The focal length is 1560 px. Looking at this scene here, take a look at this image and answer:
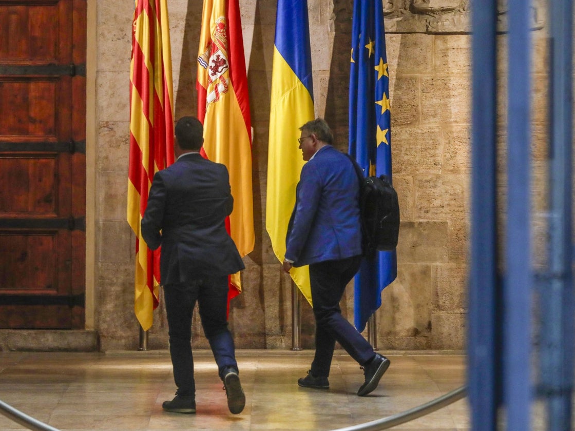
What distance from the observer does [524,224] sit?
107 inches

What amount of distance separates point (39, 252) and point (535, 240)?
9.61m

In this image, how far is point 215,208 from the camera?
8.16m

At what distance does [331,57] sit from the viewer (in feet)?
40.6

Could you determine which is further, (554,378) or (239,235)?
(239,235)

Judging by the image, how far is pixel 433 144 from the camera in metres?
12.3

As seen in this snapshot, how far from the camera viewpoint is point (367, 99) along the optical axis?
11.5 metres

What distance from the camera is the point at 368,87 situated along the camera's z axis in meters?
11.5

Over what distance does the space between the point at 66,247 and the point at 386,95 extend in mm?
3006

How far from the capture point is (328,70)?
12.4 metres

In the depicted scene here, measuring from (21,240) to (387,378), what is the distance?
150 inches

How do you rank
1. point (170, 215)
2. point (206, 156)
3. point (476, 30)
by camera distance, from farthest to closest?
point (206, 156) > point (170, 215) > point (476, 30)

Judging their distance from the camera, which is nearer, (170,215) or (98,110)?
(170,215)

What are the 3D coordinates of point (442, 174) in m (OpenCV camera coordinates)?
(1.22, -0.32, 12.32)

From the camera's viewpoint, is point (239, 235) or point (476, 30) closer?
point (476, 30)

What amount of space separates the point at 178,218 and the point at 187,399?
981 mm

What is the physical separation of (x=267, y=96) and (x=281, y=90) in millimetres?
766

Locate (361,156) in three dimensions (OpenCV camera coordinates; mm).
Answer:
(542, -429, 11361)

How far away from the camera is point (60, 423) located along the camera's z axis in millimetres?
7861

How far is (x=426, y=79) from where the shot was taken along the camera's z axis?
12.3 meters

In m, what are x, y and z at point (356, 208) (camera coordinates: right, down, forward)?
(0.41, -0.04, 9.22)

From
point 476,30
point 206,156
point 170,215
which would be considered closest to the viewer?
point 476,30

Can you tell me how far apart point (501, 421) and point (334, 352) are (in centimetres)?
931
